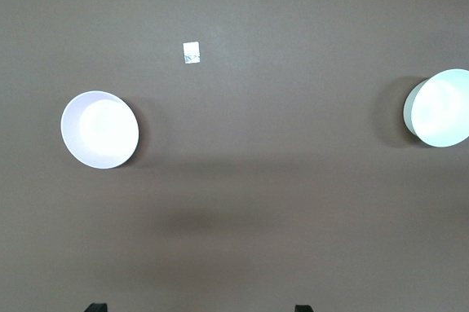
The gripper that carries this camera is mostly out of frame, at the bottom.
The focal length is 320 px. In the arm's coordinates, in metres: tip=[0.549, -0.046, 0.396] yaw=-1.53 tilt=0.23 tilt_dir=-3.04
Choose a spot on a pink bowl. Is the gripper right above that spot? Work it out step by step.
Pink bowl: at (100, 129)
Going straight down, the gripper lands at: (212, 156)
Gap right in the image ≈ -0.184 m
Gap up in the image ≈ 0.051 m
Image right, in the arm's axes = (cos(yaw), sin(yaw)) = (cos(-1.53), sin(-1.53)) = (0.041, -0.999)
Image up, in the arm's axes = (-sin(yaw), cos(yaw)) = (0.999, 0.041)
Move = gap right × image right + gap up × image up = -0.184 × (0.041, -0.999) + 0.051 × (0.999, 0.041) = (0.043, 0.186) m
Goal = tip + move = (0.549, -0.046) + (0.043, 0.186) = (0.592, 0.140) m
Length of the move = √(0.043² + 0.186²) = 0.191 m
Lined up (within 0.02 m)? 0.191 ≥ 0.02, so no
